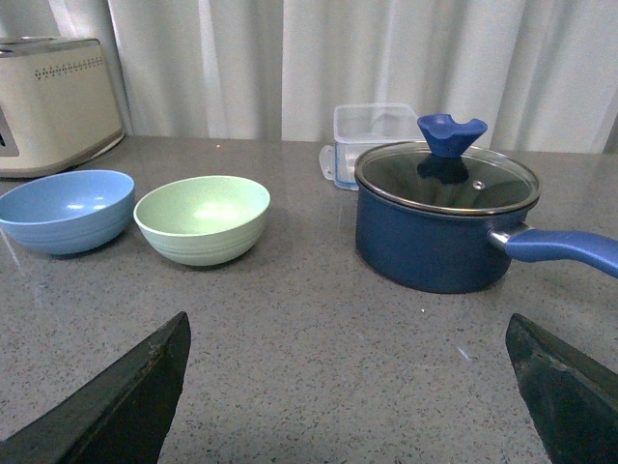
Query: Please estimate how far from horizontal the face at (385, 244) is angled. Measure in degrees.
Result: approximately 86 deg
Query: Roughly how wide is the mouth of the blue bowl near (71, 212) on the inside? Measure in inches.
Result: approximately 5.0 inches
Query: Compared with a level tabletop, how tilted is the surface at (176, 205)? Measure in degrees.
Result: approximately 65 deg
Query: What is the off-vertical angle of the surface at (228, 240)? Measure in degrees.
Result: approximately 12 deg
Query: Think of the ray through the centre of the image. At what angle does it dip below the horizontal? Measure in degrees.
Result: approximately 30 deg
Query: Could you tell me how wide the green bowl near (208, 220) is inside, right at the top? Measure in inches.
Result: approximately 4.8 inches
